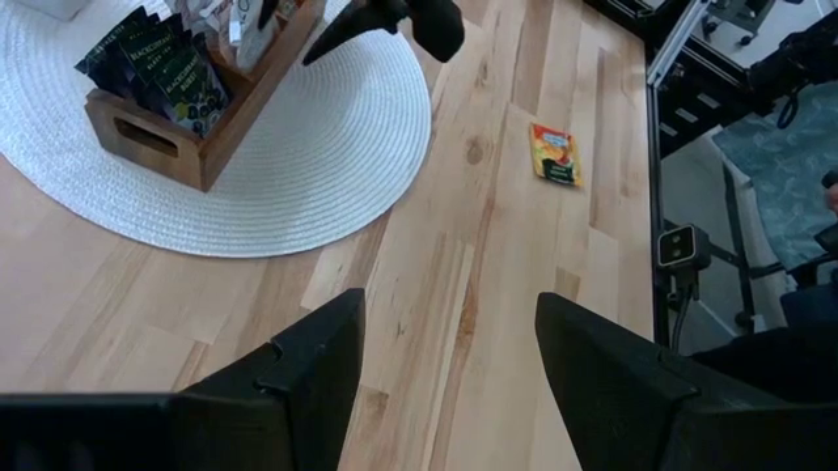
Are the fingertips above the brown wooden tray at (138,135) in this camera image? no
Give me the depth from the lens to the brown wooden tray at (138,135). around 28.6 cm
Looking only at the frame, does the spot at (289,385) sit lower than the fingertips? yes
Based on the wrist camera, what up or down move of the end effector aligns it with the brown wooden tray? 2.4 cm up
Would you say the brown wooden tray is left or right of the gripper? left
